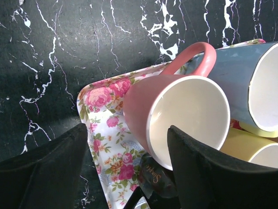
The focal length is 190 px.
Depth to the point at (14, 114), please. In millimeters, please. 199 mm
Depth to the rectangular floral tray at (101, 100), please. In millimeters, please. 230 mm
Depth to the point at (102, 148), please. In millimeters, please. 244 mm
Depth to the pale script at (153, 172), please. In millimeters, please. 217 mm
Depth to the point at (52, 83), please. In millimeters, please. 207 mm
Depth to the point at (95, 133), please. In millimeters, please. 236 mm
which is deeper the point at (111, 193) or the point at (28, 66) the point at (111, 193)
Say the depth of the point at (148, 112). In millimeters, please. 142 mm
